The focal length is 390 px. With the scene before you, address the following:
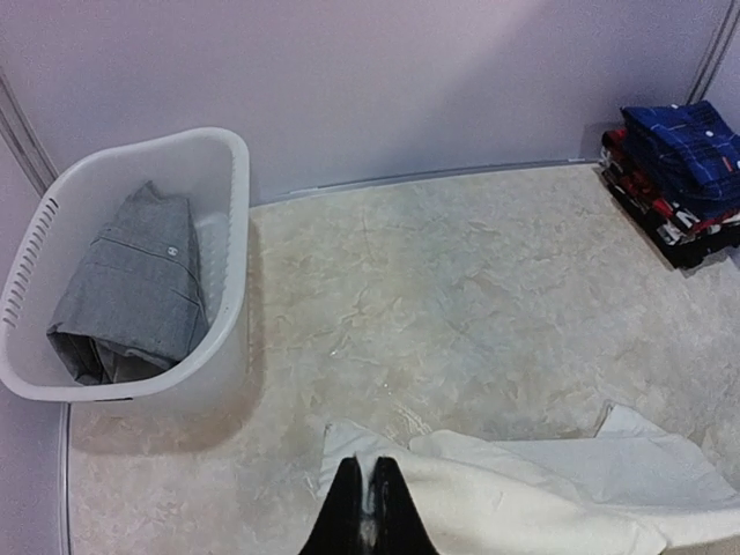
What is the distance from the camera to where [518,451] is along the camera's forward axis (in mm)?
360

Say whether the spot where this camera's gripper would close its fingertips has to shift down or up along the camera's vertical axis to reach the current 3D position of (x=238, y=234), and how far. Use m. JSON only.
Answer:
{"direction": "up", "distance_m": 0.086}

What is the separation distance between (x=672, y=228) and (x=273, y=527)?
2.209 ft

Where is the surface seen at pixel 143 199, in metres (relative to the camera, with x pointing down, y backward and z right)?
(-0.094, -0.453, -0.292)

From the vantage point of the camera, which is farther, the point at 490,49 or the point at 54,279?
the point at 490,49

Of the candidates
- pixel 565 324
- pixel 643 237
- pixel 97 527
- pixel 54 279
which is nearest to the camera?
pixel 97 527

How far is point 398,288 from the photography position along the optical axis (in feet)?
1.605

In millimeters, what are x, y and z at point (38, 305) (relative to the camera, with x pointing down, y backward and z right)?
(38, -328, -361)

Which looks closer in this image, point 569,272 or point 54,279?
point 54,279

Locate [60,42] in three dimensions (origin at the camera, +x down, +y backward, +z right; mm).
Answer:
(-273, -314, -365)

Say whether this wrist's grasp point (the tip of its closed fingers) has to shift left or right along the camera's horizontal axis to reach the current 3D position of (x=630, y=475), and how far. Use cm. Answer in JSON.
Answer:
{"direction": "right", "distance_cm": 29.2}

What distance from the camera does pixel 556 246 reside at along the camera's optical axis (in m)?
0.533

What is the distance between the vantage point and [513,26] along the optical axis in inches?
17.40

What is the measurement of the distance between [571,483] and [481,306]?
238 mm

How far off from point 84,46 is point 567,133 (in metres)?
0.755

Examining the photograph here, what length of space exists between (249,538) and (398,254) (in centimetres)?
38.5

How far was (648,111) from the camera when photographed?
47.6cm

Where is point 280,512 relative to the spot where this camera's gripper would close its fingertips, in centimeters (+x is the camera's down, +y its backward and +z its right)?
(18.5, -23.9, -8.6)

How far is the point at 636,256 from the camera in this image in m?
0.526

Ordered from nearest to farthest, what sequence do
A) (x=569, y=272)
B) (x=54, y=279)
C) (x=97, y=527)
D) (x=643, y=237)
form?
(x=97, y=527) → (x=54, y=279) → (x=569, y=272) → (x=643, y=237)

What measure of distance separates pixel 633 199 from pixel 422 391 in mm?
498

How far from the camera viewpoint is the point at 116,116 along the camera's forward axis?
42.1 cm

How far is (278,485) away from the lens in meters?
0.349

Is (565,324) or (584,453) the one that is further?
(565,324)

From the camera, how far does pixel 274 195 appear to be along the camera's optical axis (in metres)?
0.599

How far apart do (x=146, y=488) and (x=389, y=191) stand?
0.517 metres

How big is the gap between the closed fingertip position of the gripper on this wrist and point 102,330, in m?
0.321
